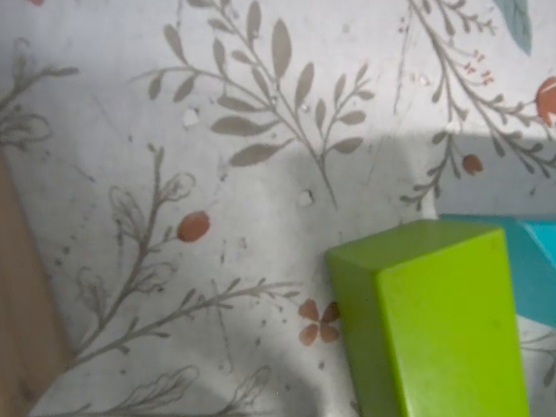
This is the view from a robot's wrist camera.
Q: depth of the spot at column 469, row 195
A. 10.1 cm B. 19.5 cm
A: A
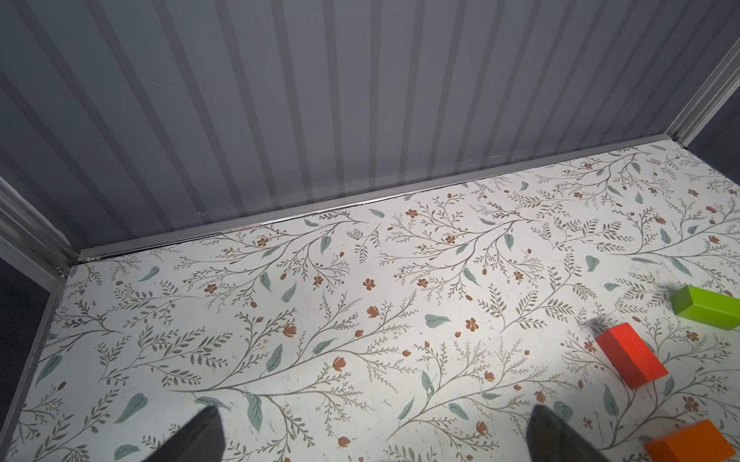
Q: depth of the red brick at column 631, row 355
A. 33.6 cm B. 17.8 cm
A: A
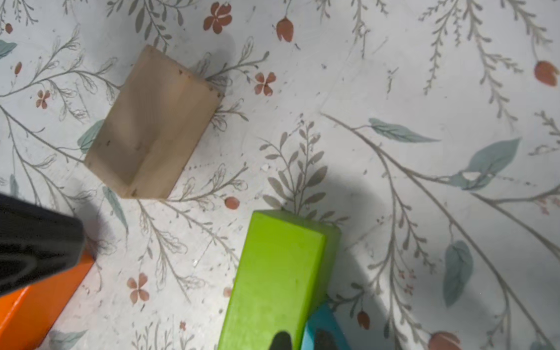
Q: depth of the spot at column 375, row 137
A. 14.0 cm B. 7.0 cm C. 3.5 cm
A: A
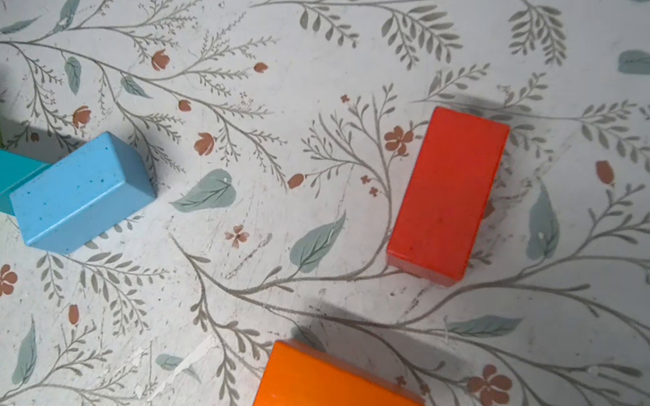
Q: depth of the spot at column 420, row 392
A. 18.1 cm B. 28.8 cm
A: A
